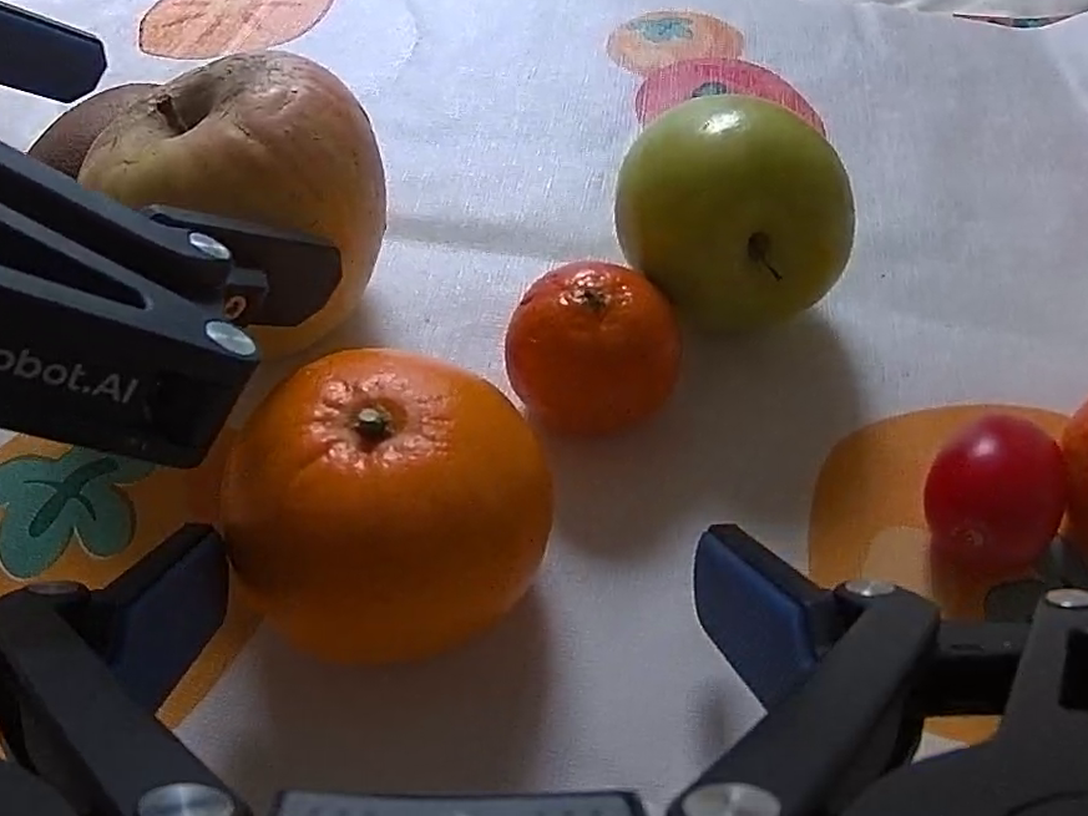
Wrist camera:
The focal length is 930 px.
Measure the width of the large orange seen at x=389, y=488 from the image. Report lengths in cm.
Roughly 4.9 cm.
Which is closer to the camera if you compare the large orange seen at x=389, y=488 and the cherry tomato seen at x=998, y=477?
Should be the large orange.
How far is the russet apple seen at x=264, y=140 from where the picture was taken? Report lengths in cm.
The russet apple seen at x=264, y=140 sits about 18.2 cm away.
